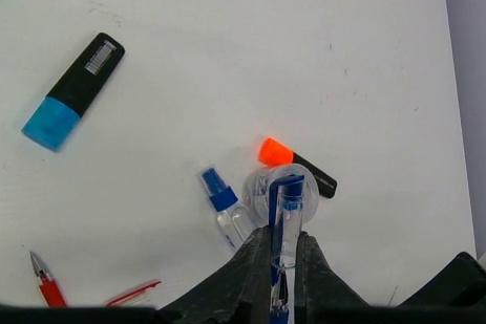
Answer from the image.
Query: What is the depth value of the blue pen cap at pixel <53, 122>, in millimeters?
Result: about 302 mm
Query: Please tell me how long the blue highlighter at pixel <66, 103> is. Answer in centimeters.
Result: about 10.5 cm
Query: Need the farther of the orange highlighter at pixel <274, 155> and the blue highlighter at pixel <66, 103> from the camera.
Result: the orange highlighter
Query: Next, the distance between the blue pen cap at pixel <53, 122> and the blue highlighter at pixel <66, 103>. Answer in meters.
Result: about 0.018 m
